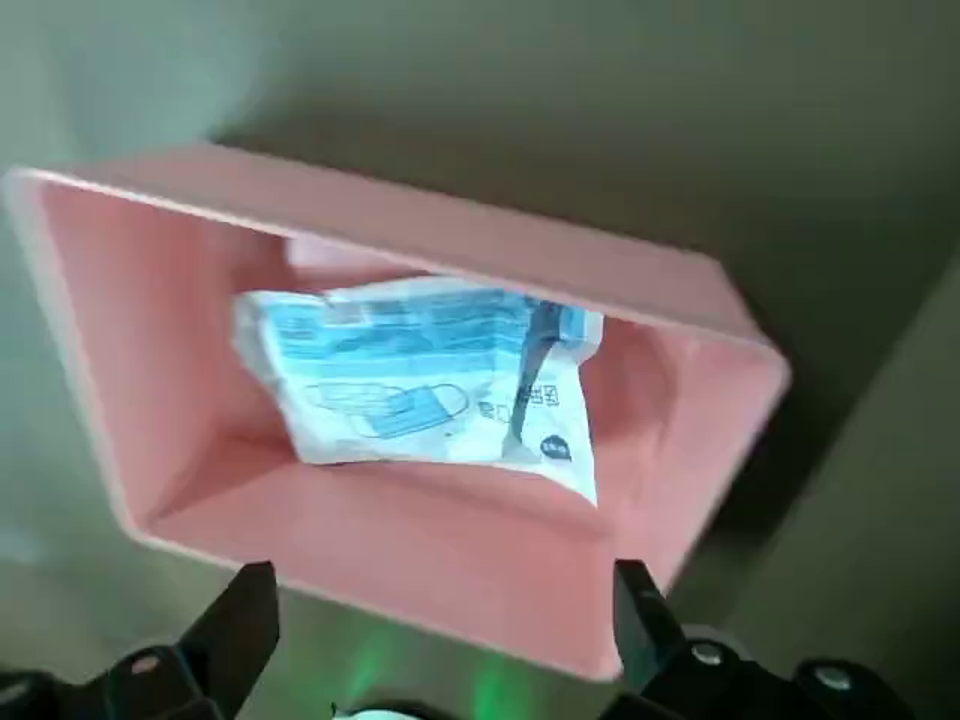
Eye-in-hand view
Q1. In the gripper's own frame, what is the left/right and up/down move toward the wrapped new mask near x=420, y=375 in centimeters?
A1. left by 2.9, up by 2.4

Q2. In the direction the fingers point, how far is the wrapped new mask near x=420, y=375 ahead of the jaws in centimeters? Just the number.
A2. 19.5

